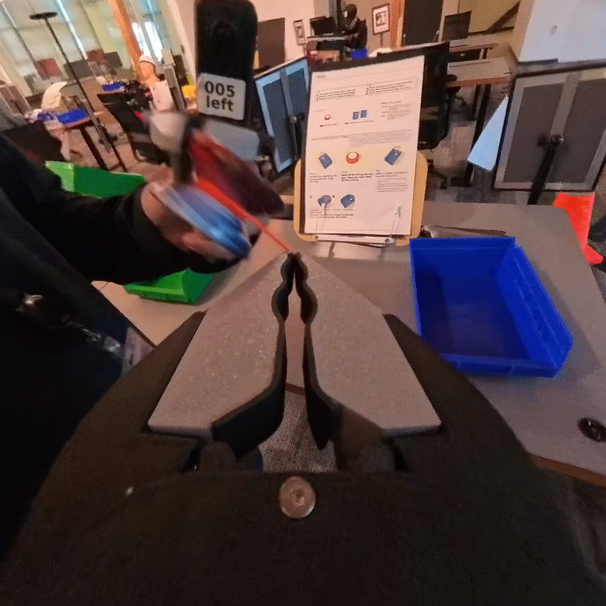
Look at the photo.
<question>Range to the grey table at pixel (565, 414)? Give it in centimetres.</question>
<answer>49.4</answer>
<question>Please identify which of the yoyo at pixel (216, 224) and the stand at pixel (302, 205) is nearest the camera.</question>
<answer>yoyo</answer>
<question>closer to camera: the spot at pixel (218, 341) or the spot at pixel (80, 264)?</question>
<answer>spot at pixel (218, 341)</answer>
